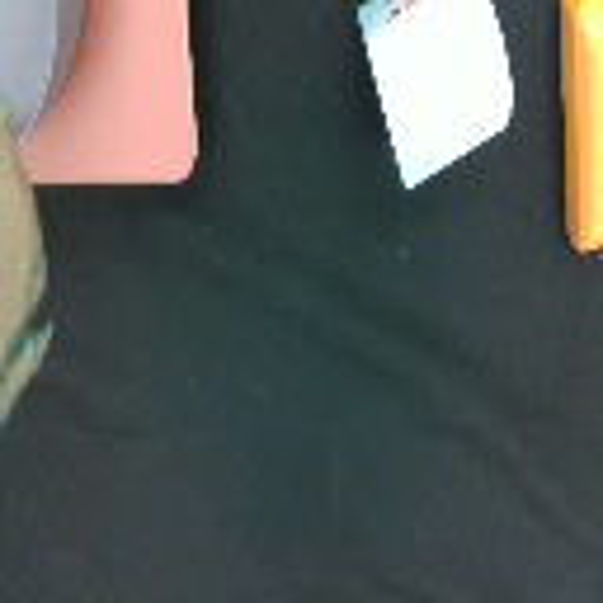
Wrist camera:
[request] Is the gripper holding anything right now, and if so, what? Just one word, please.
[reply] Nothing
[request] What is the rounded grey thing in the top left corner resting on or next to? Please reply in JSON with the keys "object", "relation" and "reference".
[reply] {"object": "rounded grey thing", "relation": "on", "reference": "pink item with a rounded corner"}
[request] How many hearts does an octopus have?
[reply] Three hearts
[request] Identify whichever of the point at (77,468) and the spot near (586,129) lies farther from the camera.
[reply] the point at (77,468)
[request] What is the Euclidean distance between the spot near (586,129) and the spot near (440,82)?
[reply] roughly 0.103 meters
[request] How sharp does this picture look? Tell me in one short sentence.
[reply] It is rather blurry and low in resolution, with jagged edges.
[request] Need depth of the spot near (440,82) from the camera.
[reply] roughly 0.235 meters
